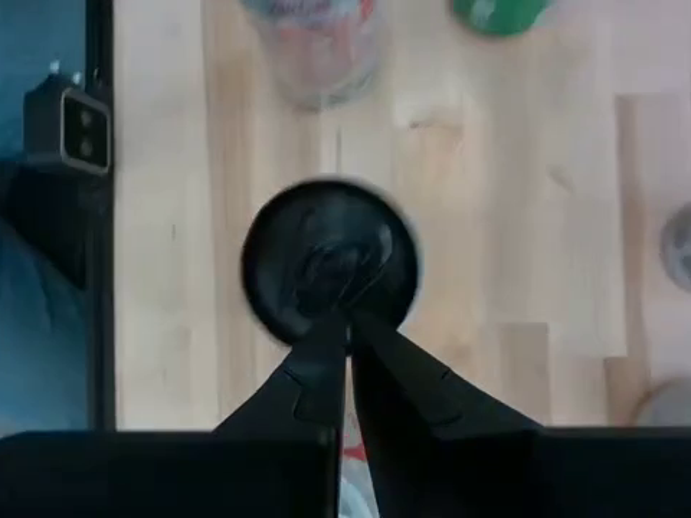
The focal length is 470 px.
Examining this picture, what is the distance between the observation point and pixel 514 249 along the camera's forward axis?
11.45 inches

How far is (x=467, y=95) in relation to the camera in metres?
0.293

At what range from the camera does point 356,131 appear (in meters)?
0.297

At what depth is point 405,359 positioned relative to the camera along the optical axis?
0.080 meters

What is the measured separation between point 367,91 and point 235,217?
0.386 feet

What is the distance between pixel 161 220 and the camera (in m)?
0.306

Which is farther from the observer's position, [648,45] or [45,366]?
[45,366]

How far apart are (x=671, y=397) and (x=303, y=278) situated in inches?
10.12

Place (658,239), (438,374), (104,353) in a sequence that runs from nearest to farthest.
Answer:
(438,374), (658,239), (104,353)

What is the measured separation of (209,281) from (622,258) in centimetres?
25.5

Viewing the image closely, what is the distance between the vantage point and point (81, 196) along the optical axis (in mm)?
303

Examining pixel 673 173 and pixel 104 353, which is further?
pixel 104 353

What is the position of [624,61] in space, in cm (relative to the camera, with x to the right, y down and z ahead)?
(16.6, -11.9, 28.8)

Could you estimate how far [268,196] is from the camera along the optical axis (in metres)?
0.301

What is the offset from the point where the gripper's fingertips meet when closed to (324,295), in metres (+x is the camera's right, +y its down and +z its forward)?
(-0.009, -0.006, 0.032)

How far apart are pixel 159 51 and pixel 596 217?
0.300m

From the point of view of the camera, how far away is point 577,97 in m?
0.289

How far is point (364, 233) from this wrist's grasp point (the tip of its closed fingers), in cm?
4.1

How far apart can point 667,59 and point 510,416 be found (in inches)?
12.29

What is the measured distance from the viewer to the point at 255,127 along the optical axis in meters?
0.301

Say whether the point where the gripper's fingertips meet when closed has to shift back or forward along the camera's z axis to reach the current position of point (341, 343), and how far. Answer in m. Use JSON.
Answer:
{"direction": "back", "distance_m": 0.024}

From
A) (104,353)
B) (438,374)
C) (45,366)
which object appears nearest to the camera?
(438,374)

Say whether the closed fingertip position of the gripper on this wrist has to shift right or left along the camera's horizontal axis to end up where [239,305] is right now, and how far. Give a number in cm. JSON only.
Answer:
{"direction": "left", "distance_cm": 7.2}

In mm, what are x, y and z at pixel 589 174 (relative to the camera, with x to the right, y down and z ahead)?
(146, -51, 289)

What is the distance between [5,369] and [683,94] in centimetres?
69.0

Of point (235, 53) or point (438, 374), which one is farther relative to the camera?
point (235, 53)

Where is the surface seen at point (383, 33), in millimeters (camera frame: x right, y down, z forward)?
(24, -144, 297)
